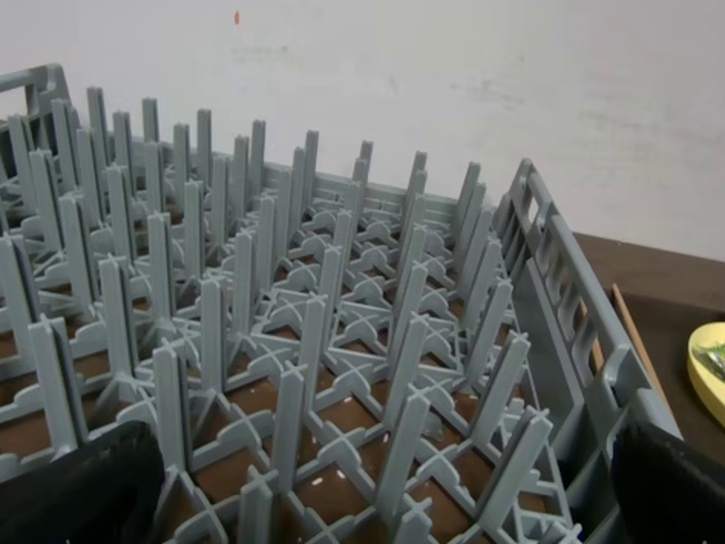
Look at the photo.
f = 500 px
<question>How far does the spot at pixel (42, 259) lie from the point of view of this shot? I need it in centimeters.</question>
<answer>37.3</answer>
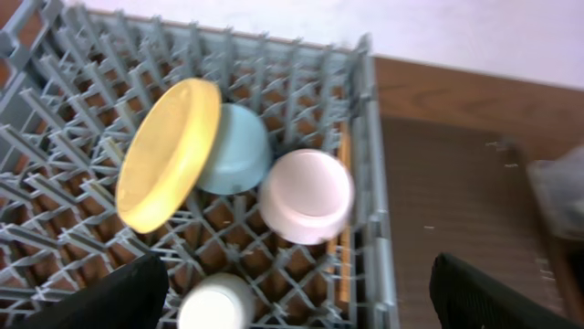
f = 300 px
<question>How far does the spot at pixel (172, 310) lie from the point of view of this shot? I need it in centimeters.</question>
<answer>33.3</answer>
